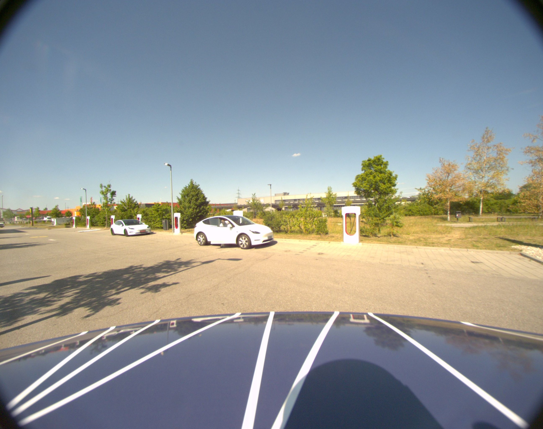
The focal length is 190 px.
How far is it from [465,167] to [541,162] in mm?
4795

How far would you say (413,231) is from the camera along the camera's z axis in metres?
11.2

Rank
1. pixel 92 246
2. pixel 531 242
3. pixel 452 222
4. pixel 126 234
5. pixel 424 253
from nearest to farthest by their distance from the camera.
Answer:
pixel 424 253 < pixel 531 242 < pixel 92 246 < pixel 126 234 < pixel 452 222

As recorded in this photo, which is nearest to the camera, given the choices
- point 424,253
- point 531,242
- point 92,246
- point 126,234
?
point 424,253

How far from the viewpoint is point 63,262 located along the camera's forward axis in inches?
297

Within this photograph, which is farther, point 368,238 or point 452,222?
point 452,222

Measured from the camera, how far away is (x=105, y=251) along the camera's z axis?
9803mm

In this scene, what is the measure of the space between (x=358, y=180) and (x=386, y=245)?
6279mm

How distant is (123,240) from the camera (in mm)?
14419

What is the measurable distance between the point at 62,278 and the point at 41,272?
1.53 meters

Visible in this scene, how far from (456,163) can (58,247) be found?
32098 mm

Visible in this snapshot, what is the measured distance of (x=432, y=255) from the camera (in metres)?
7.14

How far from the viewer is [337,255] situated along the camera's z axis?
779 centimetres

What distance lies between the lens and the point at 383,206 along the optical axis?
1344 centimetres

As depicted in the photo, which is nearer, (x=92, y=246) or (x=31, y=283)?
(x=31, y=283)

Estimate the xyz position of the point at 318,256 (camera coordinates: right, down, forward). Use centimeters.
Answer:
(185, 161, 775)

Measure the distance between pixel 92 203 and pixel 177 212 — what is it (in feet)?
154

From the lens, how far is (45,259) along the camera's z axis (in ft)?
27.0

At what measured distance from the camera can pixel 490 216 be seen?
806 inches

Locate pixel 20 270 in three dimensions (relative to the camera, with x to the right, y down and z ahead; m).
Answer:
(-8.61, 1.82, 6.51)

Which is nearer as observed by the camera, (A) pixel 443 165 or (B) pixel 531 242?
(B) pixel 531 242

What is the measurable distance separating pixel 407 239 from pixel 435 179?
14543mm

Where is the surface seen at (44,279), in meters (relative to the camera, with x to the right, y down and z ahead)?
(-6.54, 1.79, 5.45)
